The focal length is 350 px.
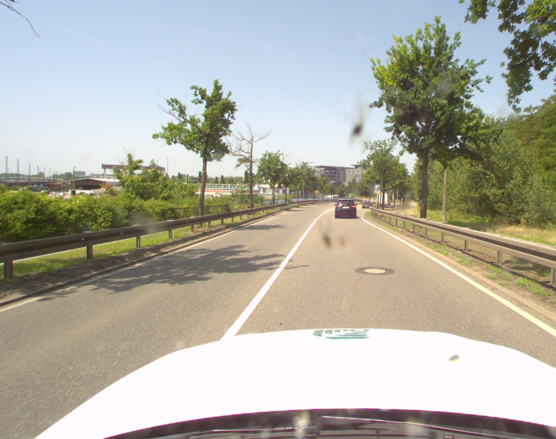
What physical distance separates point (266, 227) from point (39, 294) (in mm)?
13071

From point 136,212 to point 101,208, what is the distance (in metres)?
2.41

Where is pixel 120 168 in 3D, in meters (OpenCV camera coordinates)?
(-10.10, -3.39, 24.88)

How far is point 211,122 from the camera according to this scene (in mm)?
16408

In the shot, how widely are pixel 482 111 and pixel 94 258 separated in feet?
46.2

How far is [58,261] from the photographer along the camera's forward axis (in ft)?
30.0

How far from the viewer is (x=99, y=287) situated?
6.85 metres

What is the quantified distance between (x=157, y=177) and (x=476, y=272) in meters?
22.2

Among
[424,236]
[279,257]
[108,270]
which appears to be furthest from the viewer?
[424,236]

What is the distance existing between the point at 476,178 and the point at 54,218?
70.7 ft

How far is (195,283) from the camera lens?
689 cm

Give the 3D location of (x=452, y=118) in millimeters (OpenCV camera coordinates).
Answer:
(7684, -4386, 14067)

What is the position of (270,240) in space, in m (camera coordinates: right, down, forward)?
(-0.18, 0.75, 13.11)

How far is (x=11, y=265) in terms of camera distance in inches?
280

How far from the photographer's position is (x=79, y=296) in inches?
250

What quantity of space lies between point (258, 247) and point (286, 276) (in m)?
4.29

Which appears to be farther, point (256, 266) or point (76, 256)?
point (76, 256)

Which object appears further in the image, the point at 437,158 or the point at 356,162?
the point at 356,162

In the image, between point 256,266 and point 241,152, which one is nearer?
point 256,266

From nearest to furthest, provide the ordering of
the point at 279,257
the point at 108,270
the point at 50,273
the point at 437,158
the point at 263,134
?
the point at 50,273, the point at 108,270, the point at 279,257, the point at 437,158, the point at 263,134

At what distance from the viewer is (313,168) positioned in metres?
78.7

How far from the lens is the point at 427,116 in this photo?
14435 millimetres

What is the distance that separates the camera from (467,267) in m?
6.85
